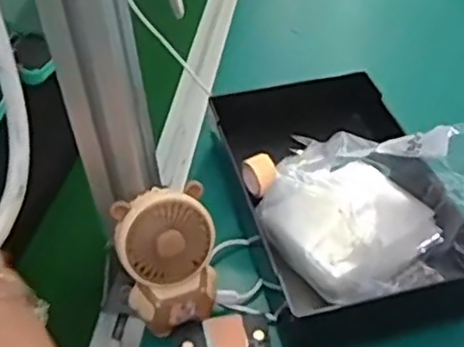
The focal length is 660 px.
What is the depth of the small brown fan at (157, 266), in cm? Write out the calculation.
Opposite edges: (162, 187), (162, 337)
Actual size ≈ 10.8 cm
Apparent size = 337 − 187 = 150 px
Distance from the camera = focal length × actual size / apparent size = 660 × 10.8 / 150 = 47.5 cm
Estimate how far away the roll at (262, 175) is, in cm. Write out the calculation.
Opposite edges: (248, 158), (262, 196)
Actual size ≈ 3.6 cm
Apparent size = √((262 − 248)² + (196 − 158)²) = 40 px
Distance from the camera = focal length × actual size / apparent size = 660 × 3.6 / 40 = 59.4 cm
